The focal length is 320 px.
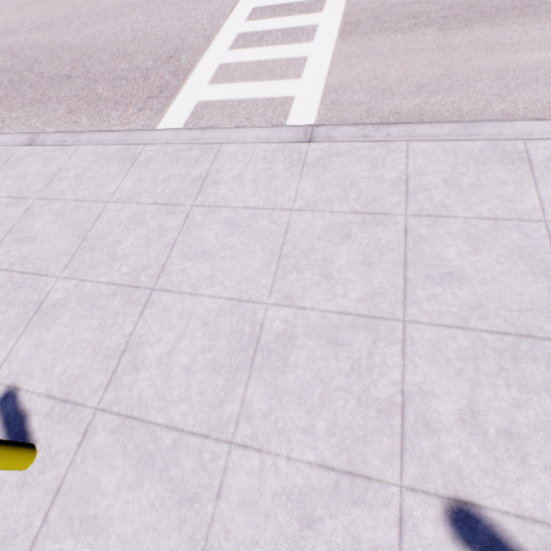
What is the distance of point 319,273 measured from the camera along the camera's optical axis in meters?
3.20

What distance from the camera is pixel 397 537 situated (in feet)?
6.64

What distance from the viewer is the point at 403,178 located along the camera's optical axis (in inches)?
147

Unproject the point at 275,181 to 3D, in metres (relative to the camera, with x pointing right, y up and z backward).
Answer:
(-0.01, 1.19, -4.06)

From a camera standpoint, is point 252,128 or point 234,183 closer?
point 234,183

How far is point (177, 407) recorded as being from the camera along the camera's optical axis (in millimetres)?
2680

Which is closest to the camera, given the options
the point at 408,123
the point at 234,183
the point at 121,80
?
the point at 234,183

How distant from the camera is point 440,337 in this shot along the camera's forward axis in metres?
2.68

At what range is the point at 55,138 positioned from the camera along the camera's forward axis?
18.2 ft

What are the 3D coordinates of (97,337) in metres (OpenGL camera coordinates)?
(-1.82, -0.63, -3.19)

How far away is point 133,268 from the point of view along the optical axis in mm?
3624

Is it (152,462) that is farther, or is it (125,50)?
(125,50)

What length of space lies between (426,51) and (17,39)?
40.2ft

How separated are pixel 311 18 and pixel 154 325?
7.73 metres

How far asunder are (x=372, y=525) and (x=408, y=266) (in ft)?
6.91

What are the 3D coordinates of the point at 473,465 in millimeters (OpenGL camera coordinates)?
(1342, -1294, -2175)

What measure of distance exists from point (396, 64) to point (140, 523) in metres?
7.12

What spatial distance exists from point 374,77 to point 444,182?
298 cm

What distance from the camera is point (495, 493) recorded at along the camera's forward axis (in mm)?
2073

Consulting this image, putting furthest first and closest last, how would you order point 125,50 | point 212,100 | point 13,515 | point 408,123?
point 125,50 > point 212,100 > point 408,123 > point 13,515

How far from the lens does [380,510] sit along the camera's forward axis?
6.92 ft

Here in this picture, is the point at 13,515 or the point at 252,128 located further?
the point at 252,128

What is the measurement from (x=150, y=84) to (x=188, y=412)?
688 centimetres
